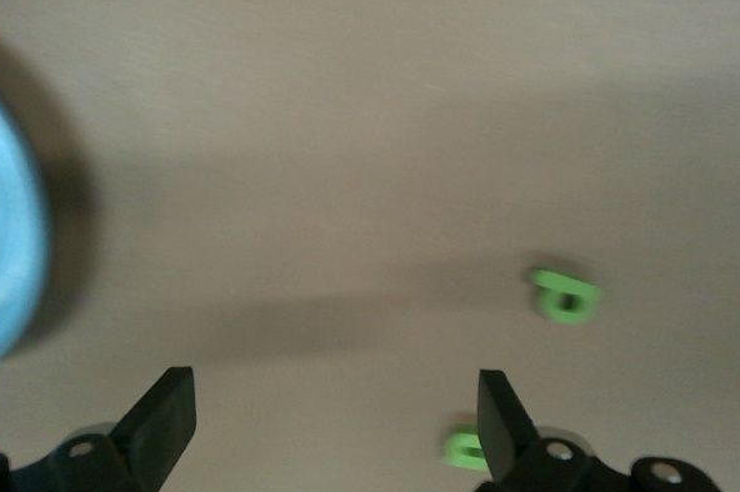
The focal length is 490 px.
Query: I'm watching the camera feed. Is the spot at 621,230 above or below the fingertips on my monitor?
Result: above
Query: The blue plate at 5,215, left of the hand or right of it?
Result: left
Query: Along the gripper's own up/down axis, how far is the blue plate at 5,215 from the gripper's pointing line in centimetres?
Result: up by 5.4 cm
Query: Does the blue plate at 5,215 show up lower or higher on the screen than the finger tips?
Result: higher
